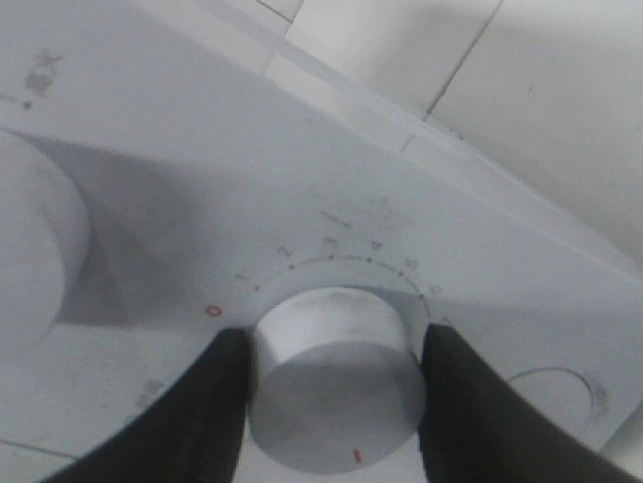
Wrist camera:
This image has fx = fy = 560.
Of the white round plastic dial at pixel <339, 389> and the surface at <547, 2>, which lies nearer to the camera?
white round plastic dial at pixel <339, 389>
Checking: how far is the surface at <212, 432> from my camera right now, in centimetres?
9.0
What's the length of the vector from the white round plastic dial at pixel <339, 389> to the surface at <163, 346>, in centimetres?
3.8
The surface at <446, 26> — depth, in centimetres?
44.5
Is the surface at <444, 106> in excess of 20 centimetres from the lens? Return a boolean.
True
